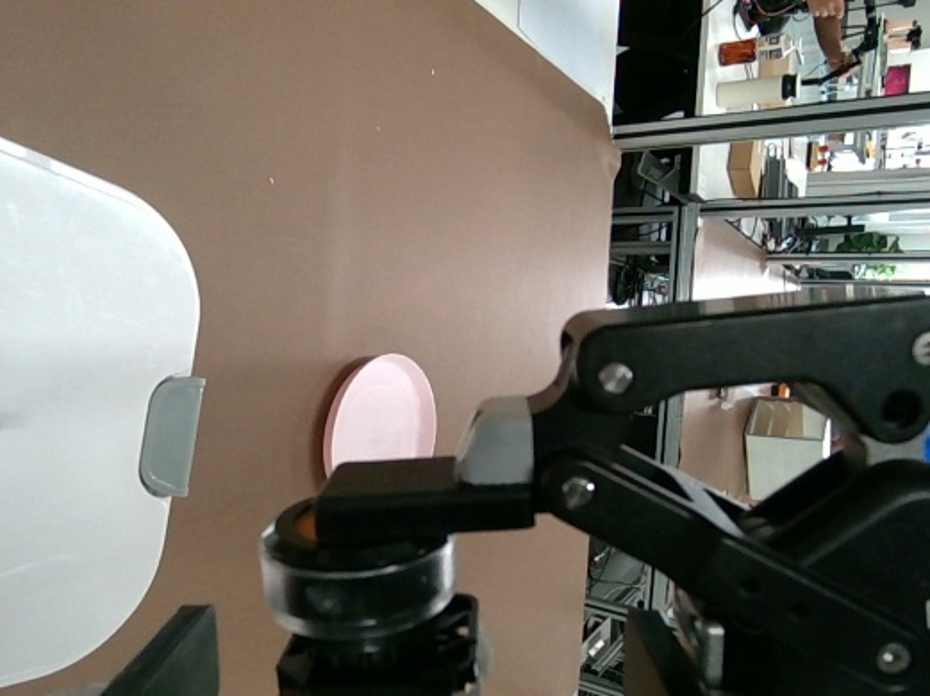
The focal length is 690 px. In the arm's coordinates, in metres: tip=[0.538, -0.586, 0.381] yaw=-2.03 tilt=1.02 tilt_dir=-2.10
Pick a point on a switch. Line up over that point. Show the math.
Switch: at (365, 634)
Spot straight below the gripper: (421, 645)
Offset right in the picture ≈ -0.019 m
Offset up in the picture ≈ 0.012 m
Picture right, in the arm's axes = (cos(yaw), sin(yaw)) = (cos(-2.03), sin(-2.03)) = (-0.443, -0.896)
Picture up, in the arm's axes = (-sin(yaw), cos(yaw)) = (0.896, -0.443)
Move = offset right × picture right + offset up × picture up = -0.019 × (-0.443, -0.896) + 0.012 × (0.896, -0.443) = (0.019, 0.012) m
Goal = tip + move = (0.538, -0.586) + (0.019, 0.012) = (0.557, -0.574) m
Distance to move = √(0.019² + 0.012²) = 0.022 m
Already lined up (within 0.02 m)? 0.022 ≥ 0.02, so no
